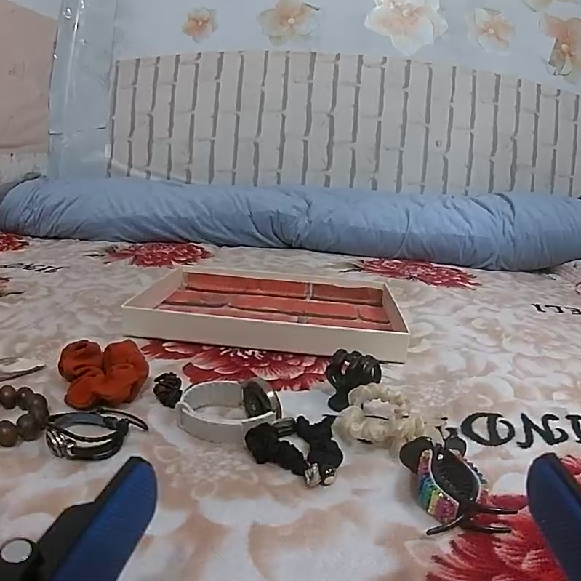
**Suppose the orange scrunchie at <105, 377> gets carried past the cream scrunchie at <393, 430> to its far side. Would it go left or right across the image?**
right

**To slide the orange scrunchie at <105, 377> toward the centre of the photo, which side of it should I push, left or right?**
left

